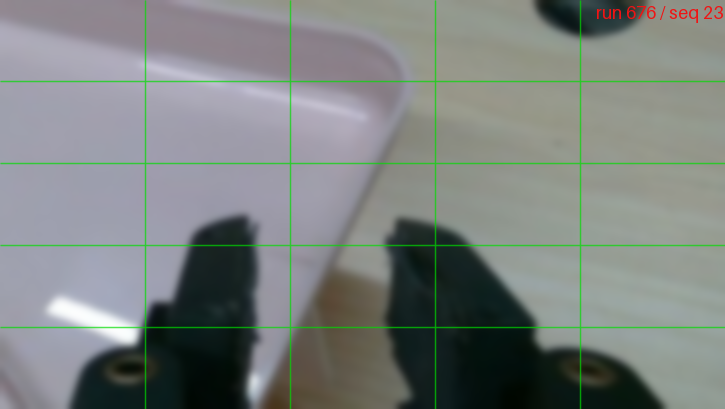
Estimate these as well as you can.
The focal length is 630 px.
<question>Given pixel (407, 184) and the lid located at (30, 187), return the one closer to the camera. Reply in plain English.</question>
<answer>Depth-wise, of pixel (407, 184) and the lid located at (30, 187), the nearer is the lid located at (30, 187).</answer>
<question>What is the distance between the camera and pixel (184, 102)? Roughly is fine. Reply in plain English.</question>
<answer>The range from the camera to pixel (184, 102) is 8 inches.</answer>
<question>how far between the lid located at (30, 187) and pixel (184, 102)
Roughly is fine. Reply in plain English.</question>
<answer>The lid located at (30, 187) and pixel (184, 102) sit about 2 inches from each other.</answer>
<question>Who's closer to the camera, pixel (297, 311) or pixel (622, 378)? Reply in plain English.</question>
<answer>Checking pixel (297, 311) against pixel (622, 378), the one with less depth is pixel (622, 378).</answer>
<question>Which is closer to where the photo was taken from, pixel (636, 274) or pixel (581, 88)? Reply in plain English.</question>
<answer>Between pixel (636, 274) and pixel (581, 88), the lens is nearest to pixel (636, 274).</answer>
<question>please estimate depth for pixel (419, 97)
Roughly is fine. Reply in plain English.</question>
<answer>From the viewpoint of this photo, pixel (419, 97) is 12 inches away.</answer>
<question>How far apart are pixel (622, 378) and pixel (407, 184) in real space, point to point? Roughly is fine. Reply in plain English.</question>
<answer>A straight line from pixel (622, 378) to pixel (407, 184) would be 8 inches long.</answer>
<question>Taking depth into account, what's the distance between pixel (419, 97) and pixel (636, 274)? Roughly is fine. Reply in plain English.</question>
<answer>Going straight from pixel (419, 97) to pixel (636, 274) covers 5 inches.</answer>
